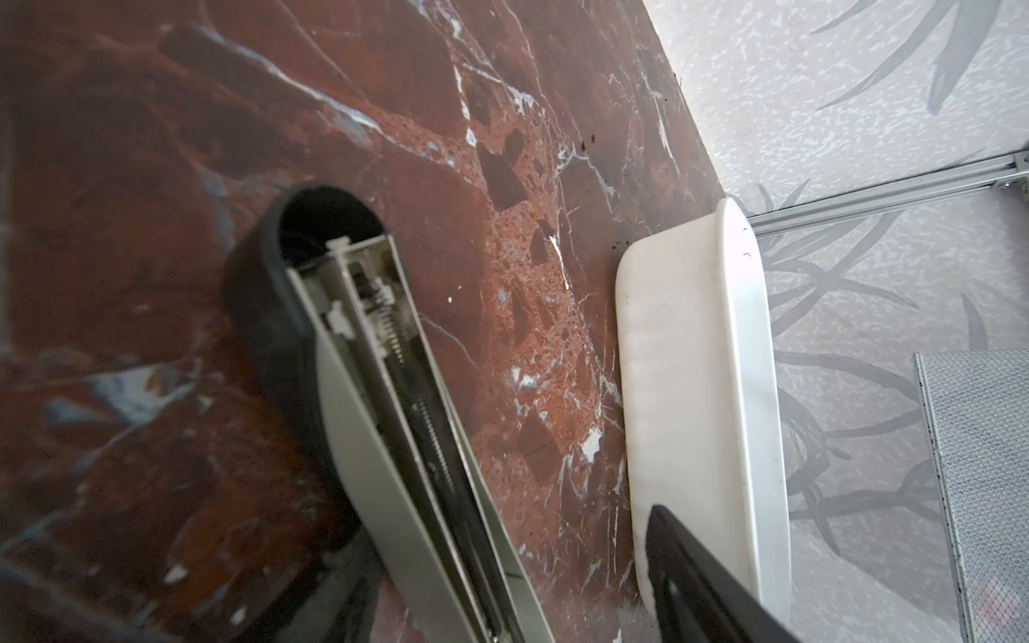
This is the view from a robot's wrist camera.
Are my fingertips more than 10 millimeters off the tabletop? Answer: yes
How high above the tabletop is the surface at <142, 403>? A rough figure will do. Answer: ~0 millimeters
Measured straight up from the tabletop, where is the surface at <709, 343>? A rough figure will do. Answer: ~55 millimeters
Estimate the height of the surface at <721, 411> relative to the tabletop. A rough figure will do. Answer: ~58 millimeters
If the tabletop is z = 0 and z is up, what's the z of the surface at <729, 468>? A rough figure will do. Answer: ~59 millimeters
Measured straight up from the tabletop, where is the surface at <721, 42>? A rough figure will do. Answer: ~43 millimeters
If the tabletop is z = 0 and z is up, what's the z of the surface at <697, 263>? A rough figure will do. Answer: ~52 millimeters
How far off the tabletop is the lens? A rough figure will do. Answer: ~97 millimeters
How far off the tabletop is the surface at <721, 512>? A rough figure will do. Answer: ~54 millimeters
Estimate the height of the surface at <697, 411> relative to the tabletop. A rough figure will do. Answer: ~46 millimeters
